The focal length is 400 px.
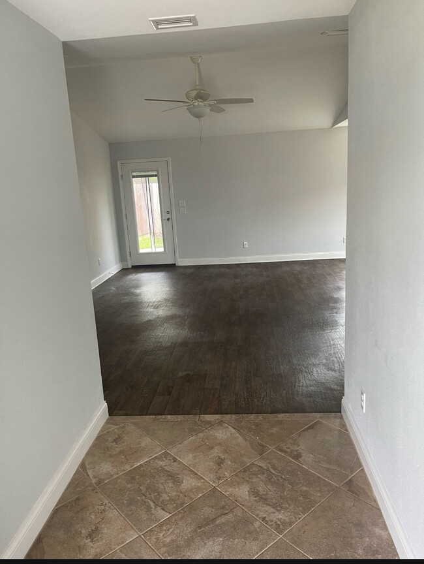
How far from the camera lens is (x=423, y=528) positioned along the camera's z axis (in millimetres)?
1318

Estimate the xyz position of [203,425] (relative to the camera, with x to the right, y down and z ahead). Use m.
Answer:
(-0.05, 0.91, 2.54)

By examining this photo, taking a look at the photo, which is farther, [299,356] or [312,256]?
[312,256]

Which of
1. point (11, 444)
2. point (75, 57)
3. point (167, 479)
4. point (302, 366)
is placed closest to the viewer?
point (11, 444)

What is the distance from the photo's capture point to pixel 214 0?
1866mm

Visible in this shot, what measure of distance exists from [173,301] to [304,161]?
13.1ft

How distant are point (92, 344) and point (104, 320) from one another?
2.44 meters

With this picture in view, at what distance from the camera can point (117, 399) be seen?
295 centimetres

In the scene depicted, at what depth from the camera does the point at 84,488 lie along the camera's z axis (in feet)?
6.68

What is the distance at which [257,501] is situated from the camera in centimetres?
188

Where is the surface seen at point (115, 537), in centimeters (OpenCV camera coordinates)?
(-41, 110, 172)

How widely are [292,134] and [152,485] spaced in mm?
6919

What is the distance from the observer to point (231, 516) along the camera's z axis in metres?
1.80

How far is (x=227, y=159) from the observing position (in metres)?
7.68

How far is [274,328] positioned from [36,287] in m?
2.89

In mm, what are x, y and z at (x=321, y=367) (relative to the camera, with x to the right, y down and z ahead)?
(899, 700, 3293)

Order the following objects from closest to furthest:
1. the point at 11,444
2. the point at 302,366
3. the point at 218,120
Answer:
the point at 11,444 → the point at 302,366 → the point at 218,120

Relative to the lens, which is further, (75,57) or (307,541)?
(75,57)

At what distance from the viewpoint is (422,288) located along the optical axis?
1.26m

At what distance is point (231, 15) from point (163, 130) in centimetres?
553

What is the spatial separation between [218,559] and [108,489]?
2.28ft

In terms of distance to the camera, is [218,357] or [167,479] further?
[218,357]

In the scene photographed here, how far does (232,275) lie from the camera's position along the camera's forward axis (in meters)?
7.09
